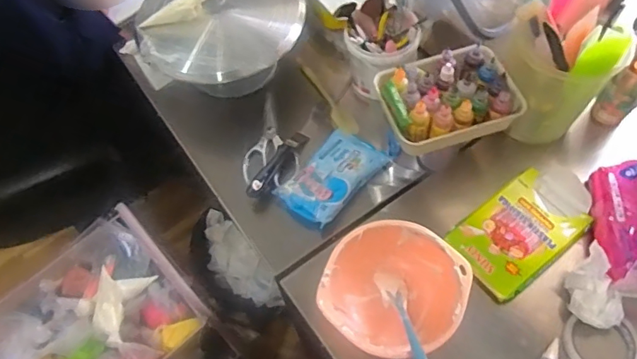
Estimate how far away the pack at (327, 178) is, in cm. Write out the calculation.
Endpoints: (295, 215), (367, 142)
Actual span ≈ 17.0 cm
Span in pixels = √((367 − 295)² + (215 − 142)²) = 103 px
Focal length ≈ 500 px
Distance = focal length × actual span ÷ span in pixels = 500 × 17.0 ÷ 103 = 82.5 cm
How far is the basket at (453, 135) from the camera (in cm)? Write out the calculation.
Endpoints: (385, 117), (512, 79)
Actual span ≈ 20.5 cm
Span in pixels = √((512 − 385)² + (117 − 79)²) = 133 px
Distance = focal length × actual span ÷ span in pixels = 500 × 20.5 ÷ 133 = 77.1 cm
